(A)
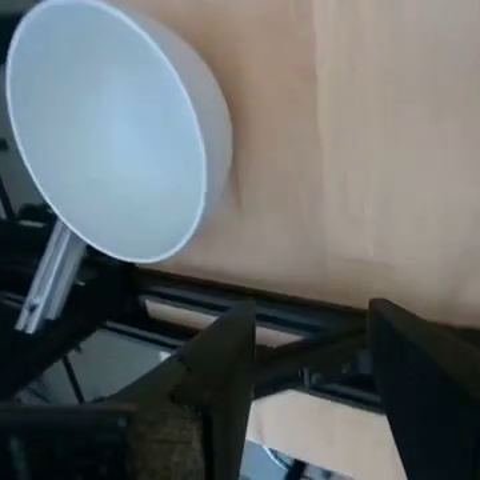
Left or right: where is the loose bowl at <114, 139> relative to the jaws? left
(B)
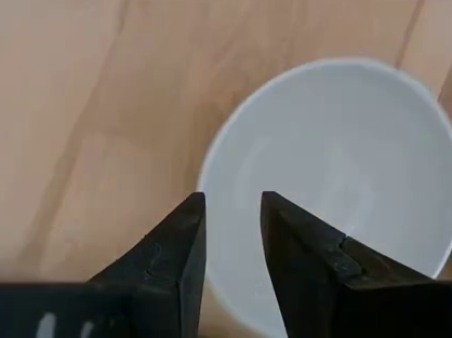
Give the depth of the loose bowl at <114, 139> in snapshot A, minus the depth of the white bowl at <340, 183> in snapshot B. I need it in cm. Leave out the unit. 5.9
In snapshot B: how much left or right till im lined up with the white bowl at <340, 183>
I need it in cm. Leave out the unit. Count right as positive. 8.8
